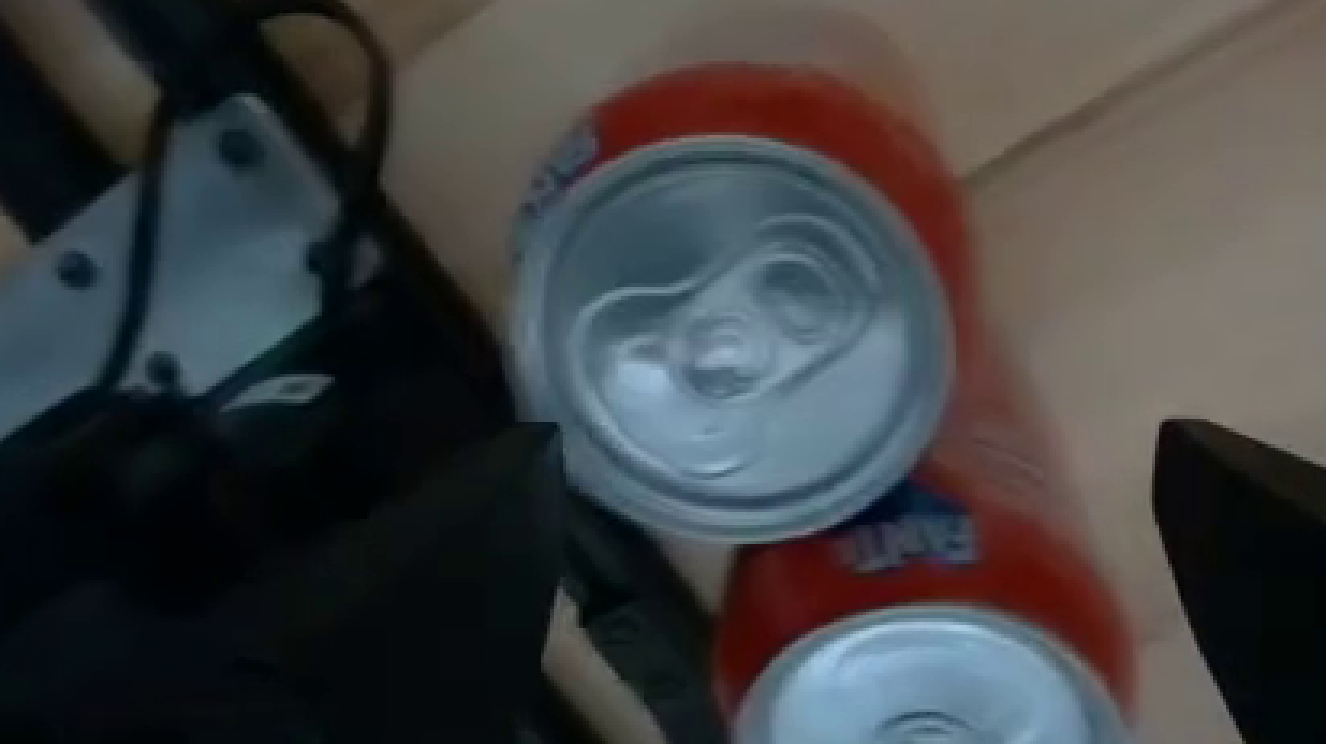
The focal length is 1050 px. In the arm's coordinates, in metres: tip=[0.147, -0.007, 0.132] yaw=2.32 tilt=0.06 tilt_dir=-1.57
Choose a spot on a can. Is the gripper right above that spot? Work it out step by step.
Can: at (741, 268)
Where the gripper would land: (842, 385)
Offset right in the picture ≈ -0.012 m
Offset up in the picture ≈ 0.015 m
Picture right, in the arm's axes = (cos(yaw), sin(yaw)) = (cos(2.32), sin(2.32)) = (-0.681, 0.732)
Picture up, in the arm's axes = (-sin(yaw), cos(yaw)) = (-0.732, -0.681)
Move = offset right * picture right + offset up * picture up = -0.012 * (-0.681, 0.732) + 0.015 * (-0.732, -0.681) = (-0.003, -0.019) m
Goal = tip + move = (0.147, -0.007) + (-0.003, -0.019) = (0.144, -0.026) m
Distance to move = sqrt((-0.003)^2 + (-0.019)^2) = 0.019 m
Lined up (within 0.02 m)? 0.019 < 0.02, so yes
